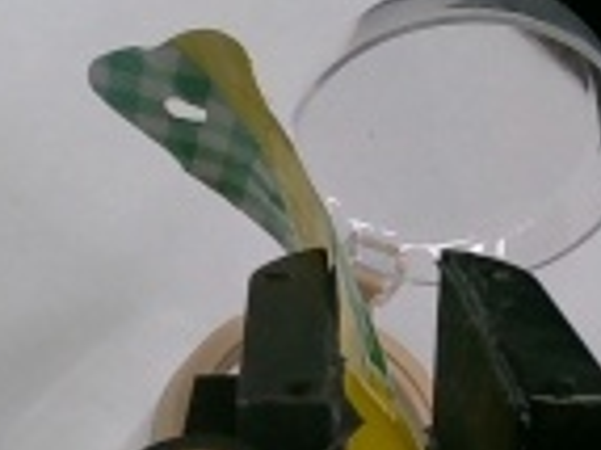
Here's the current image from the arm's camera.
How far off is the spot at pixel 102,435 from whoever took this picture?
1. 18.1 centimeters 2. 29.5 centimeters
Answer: 2
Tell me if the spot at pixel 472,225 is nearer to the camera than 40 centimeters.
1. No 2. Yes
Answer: 2
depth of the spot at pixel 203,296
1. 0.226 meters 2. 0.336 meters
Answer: 2
